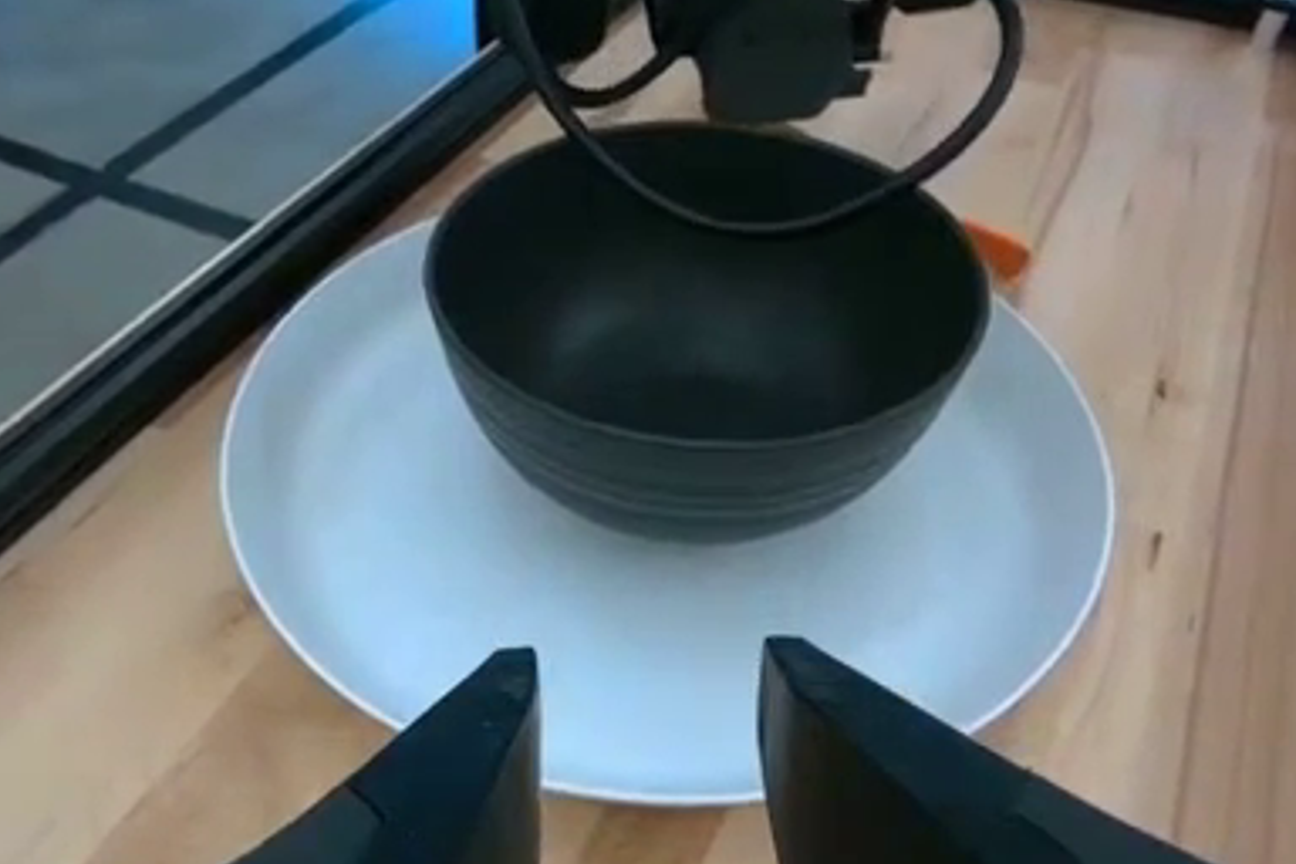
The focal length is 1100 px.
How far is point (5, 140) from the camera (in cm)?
206.3
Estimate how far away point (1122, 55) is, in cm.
53.6
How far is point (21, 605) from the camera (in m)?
0.31
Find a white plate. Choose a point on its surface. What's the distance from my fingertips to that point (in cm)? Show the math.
Where the fingertips would meet: at (645, 693), depth ~ 11.0 cm
White plate: at (416, 561), depth ~ 31.2 cm
Forward = object depth - fingertip depth = 31.2 - 11.0 = 20.2 cm
Right of the fingertips ~ -4.6 cm
Down from the fingertips ~ -0.2 cm
Total distance = sqrt(forward**2 + right**2 + down**2) = sqrt(20.2**2 + (-4.6)**2 + (-0.2)**2) = 20.7 cm
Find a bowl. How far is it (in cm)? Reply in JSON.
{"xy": [703, 372], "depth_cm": 34.2}
